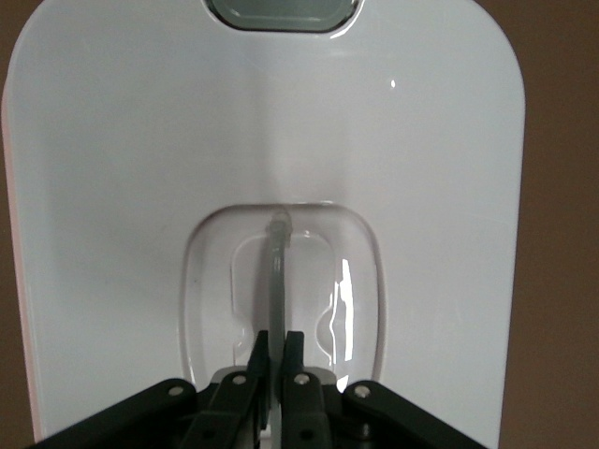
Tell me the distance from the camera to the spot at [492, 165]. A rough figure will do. about 0.16 m
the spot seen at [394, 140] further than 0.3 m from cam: no
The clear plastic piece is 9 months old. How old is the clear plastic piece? 9 months old.
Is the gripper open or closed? Mostly closed, on something thin.
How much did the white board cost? I can't tell its price from the photo.
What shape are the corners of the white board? The visible top corners of the white board are rounded.
